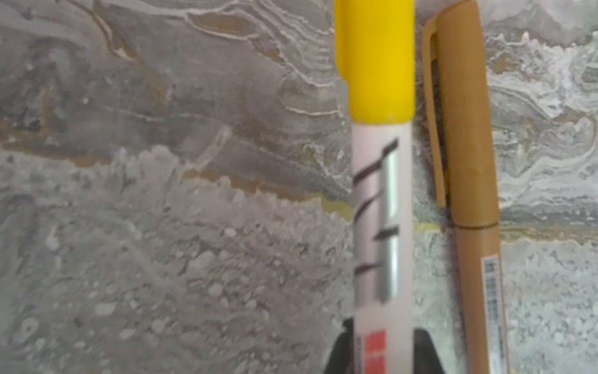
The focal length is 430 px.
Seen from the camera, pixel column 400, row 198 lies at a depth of 2.8 in.
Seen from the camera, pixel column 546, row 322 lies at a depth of 5.1 in.
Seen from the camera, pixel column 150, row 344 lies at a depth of 4.8 in.
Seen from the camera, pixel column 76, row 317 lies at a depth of 4.7 in.
